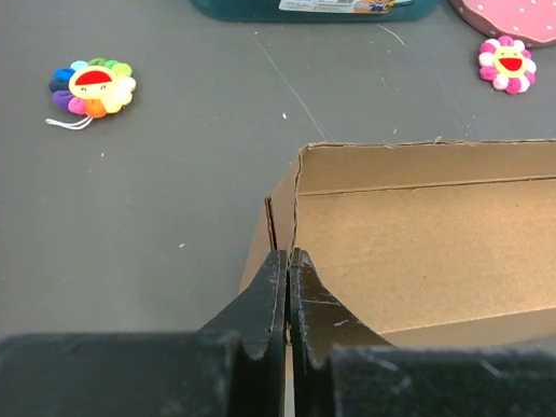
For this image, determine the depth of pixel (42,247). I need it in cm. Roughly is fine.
About 32 cm from the camera.

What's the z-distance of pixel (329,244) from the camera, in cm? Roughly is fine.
It's about 17 cm away.

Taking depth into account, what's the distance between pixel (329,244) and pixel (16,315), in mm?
Straight line: 255 mm.

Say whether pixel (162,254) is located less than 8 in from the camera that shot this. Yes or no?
no

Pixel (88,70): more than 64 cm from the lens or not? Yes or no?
no

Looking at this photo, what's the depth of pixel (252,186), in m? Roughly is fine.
Somewhere near 0.37 m.

